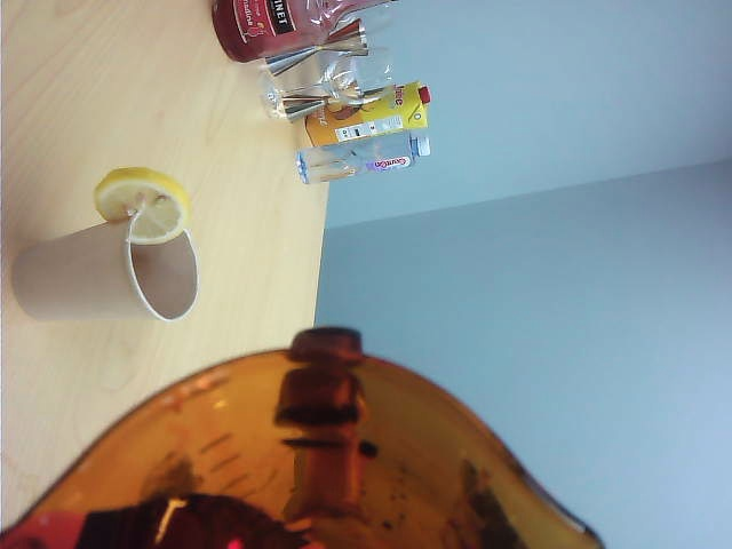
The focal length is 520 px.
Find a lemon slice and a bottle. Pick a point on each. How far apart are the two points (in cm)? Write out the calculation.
Lemon slice: at (145, 195), depth ≈ 31.3 cm
Bottle: at (390, 151), depth ≈ 90.9 cm
Difference in the image plane ≈ 23.5 cm
Depth difference = 90.9 − 31.3 = 59.6 cm
Straight-line distance = √(difference in the image plane² + depth difference²) = √(23.5² + 59.6²) = 64.1 cm
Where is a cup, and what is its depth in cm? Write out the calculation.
Location: (89, 273)
Edges: (105, 317), (106, 223)
Apparent size = √((106 − 105)² + (317 − 223)²) = 94 px
Physical size ≈ 6.0 cm
Depth = focal length × physical size / apparent size = 520 × 6.0 / 94 = 33.2 cm
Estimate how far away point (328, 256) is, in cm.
268.4
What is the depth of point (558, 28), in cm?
199.3
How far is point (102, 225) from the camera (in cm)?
32.4
